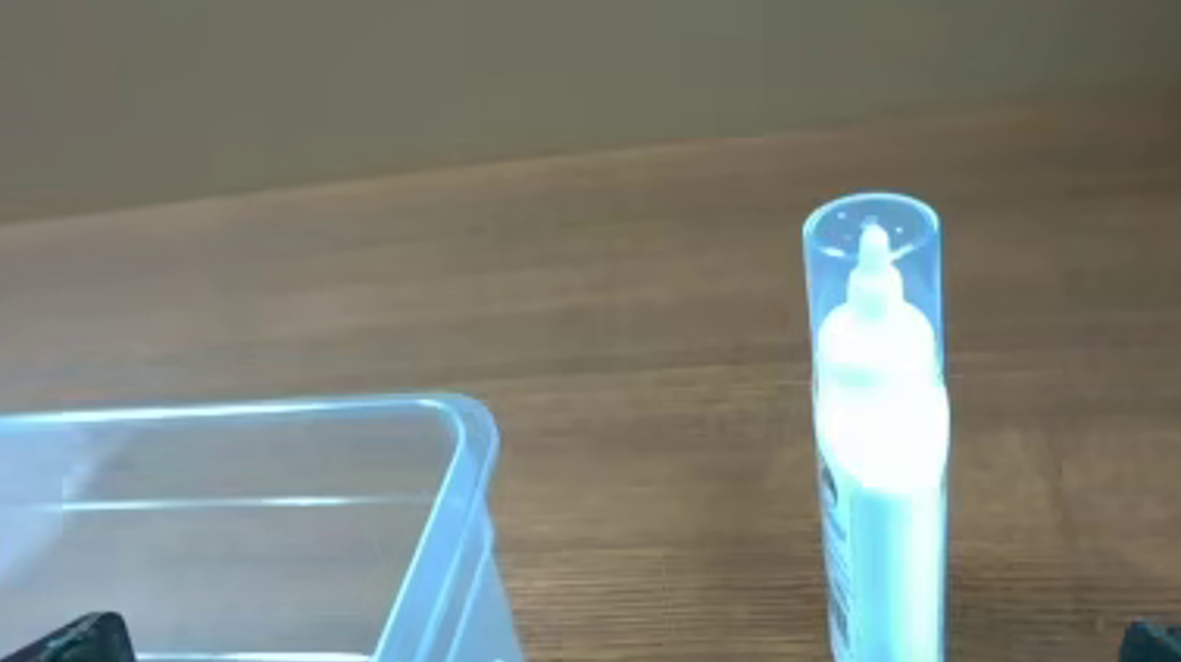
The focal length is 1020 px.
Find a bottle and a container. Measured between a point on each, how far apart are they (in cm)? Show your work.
Bottle: pixel (901, 641), depth ≈ 25.1 cm
Container: pixel (270, 523), depth ≈ 29.7 cm
Gap across the image ≈ 17.5 cm
Depth gap = 29.7 − 25.1 = 4.6 cm
Straight-line distance = √(gap across the image² + depth gap²) = √(17.5² + 4.6²) = 18.1 cm
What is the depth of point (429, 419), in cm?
26.2
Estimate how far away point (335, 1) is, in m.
0.581
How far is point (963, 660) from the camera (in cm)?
28.4
